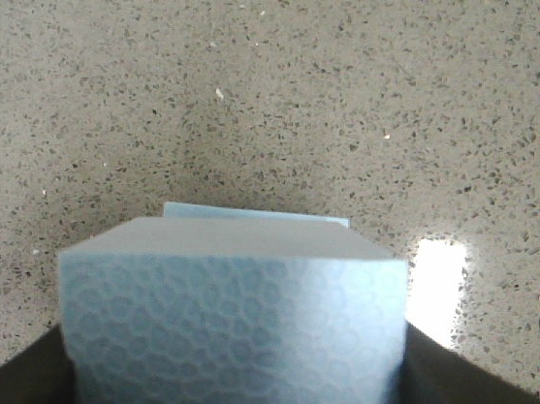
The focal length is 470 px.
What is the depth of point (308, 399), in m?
0.083
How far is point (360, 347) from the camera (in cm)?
8.3
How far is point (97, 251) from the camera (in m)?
0.082
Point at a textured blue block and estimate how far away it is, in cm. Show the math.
Location: (231, 341)
Endpoints: (65, 341), (403, 341)
Span in pixels = 403 − 65 = 338 px
Physical span ≈ 5.9 cm
Distance from the camera = focal length × physical span ÷ span in pixels = 470 × 5.9 ÷ 338 = 8.2 cm
